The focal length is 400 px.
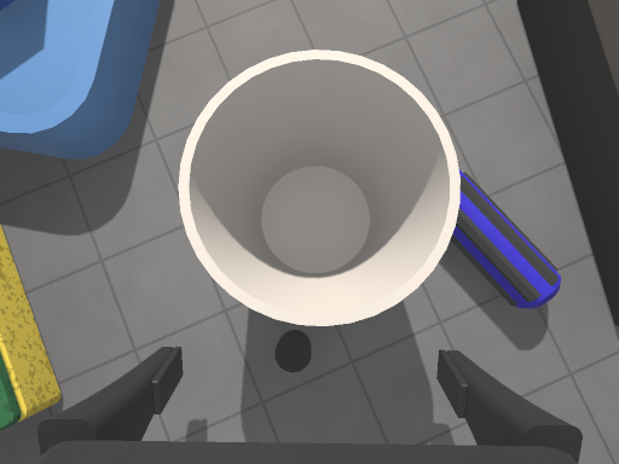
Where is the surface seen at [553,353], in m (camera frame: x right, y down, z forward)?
(0.111, 0.055, 0.182)

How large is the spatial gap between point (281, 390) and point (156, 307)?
0.068m

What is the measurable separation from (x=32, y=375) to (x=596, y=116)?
0.258 m

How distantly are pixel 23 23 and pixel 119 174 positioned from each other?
0.295ft

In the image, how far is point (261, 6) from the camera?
0.201 meters

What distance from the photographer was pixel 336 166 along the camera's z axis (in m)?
0.184

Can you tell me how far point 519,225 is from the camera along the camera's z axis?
189 mm

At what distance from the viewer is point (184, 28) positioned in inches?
7.86

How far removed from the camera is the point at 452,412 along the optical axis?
0.179 meters

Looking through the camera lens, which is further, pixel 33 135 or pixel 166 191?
pixel 166 191

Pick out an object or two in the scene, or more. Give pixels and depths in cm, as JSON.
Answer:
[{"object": "cap", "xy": [293, 351], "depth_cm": 16.7}, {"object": "screwdriver", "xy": [502, 250], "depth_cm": 16.5}, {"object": "cup", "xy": [319, 187], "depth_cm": 18.7}]

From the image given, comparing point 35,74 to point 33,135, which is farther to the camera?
point 35,74

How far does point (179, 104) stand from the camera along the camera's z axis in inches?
7.69

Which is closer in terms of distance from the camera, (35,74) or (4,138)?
(4,138)

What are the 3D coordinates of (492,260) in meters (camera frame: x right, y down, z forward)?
(0.076, 0.012, 0.166)

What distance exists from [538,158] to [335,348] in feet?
0.434

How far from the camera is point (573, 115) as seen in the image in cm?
17.9

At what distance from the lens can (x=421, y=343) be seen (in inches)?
7.19
